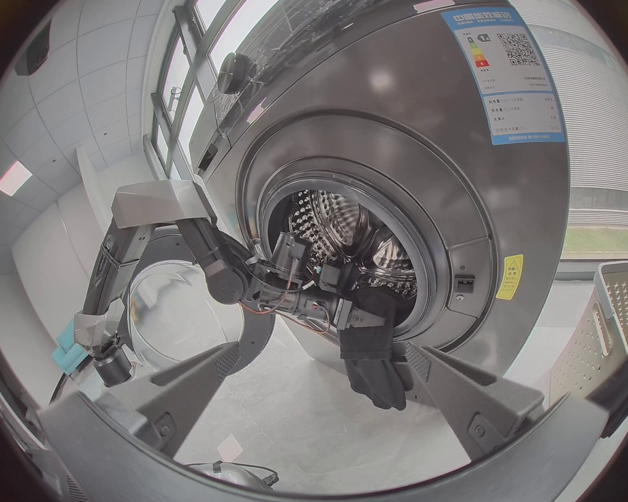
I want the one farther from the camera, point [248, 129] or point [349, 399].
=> point [349, 399]
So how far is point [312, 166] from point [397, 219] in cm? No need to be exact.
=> 12
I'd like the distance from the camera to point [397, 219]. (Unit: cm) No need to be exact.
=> 17
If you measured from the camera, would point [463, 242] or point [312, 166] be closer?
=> point [463, 242]
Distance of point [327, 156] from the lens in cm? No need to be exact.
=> 18
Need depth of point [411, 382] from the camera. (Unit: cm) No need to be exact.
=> 31
